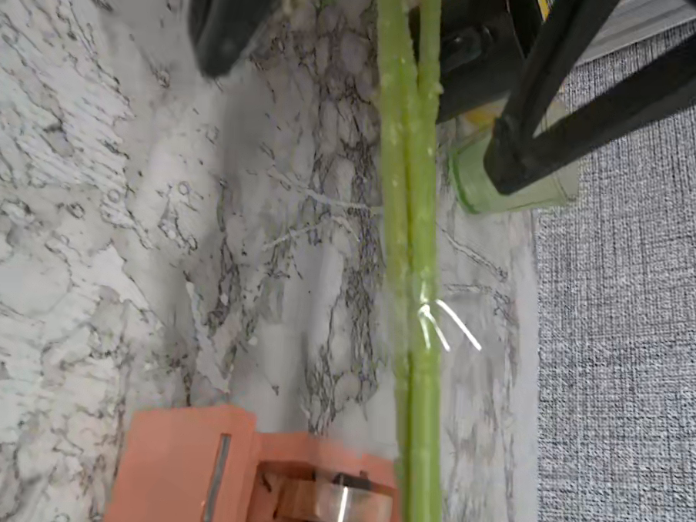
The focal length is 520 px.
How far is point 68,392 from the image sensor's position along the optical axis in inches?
7.73

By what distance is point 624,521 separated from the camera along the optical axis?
451 mm

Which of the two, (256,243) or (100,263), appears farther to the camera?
(256,243)

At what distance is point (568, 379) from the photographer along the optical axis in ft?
1.792

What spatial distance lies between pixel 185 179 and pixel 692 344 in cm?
50.4

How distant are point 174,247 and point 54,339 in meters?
0.061

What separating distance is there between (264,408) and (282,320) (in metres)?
0.045

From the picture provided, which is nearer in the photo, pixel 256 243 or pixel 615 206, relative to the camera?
pixel 256 243

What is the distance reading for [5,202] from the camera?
0.197m

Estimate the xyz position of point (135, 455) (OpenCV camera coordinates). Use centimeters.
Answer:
(-7.6, 6.7, 19.6)

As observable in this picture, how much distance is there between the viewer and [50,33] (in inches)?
8.81

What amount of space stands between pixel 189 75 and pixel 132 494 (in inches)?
6.99

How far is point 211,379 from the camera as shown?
240 millimetres

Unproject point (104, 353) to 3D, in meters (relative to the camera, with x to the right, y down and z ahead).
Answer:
(-0.090, 0.034, 0.209)

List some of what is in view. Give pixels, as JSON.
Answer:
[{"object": "clear tape strip", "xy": [427, 319]}]

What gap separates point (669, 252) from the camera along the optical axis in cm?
54.6

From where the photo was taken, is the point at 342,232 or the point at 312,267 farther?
the point at 342,232

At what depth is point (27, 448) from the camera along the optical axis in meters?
0.183
